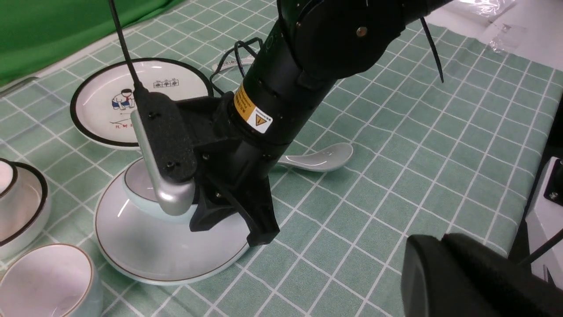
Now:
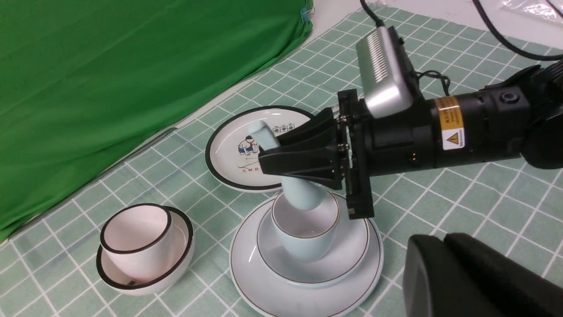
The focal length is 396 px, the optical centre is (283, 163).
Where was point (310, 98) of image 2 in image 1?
[198, 54]
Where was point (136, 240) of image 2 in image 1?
out of view
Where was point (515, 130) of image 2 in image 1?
moved
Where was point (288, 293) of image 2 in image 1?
[161, 254]
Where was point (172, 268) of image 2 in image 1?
[20, 230]
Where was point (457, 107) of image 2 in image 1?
moved
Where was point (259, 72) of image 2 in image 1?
[141, 22]
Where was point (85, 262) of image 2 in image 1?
out of view
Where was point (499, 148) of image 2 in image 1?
moved
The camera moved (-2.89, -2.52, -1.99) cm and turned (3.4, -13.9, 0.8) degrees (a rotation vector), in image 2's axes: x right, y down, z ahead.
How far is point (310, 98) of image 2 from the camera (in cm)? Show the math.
In image 1: (198, 54)
Lens distortion: small
Corrected for the turn = (198, 54) rotated by (-3.4, 13.9, -0.8) degrees = (295, 82)
Disparity in y = 82 − 98 = -16 px
Pixels from centre = 82 − 163 = -81 px
Depth = (focal length × move down − pixels from centre × move ahead) ÷ disparity = (396 × (-2.52) − (-81) × (-1.99)) ÷ (-16) = (-997.92 − 161.19) ÷ (-16) = -1159.11 ÷ (-16) = 72.4 cm
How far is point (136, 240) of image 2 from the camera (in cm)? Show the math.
In image 1: out of view, so can't triangulate
Estimated depth ≈ 46.2 cm
